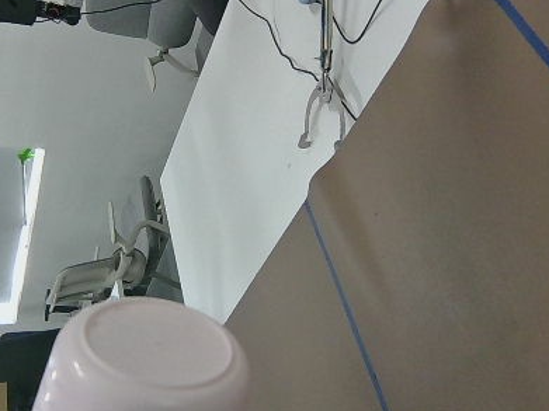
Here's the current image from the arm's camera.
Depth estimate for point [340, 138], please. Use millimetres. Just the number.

1022

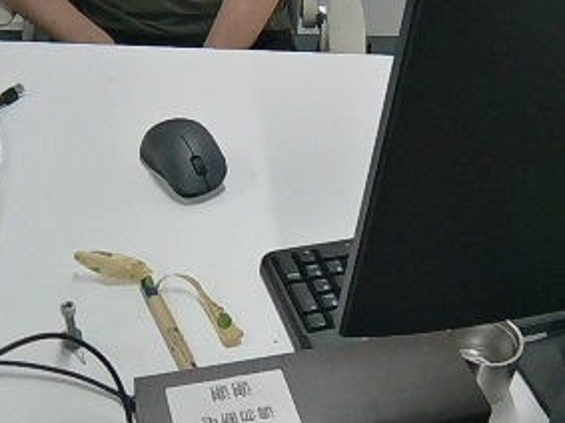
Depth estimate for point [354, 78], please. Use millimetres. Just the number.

1056

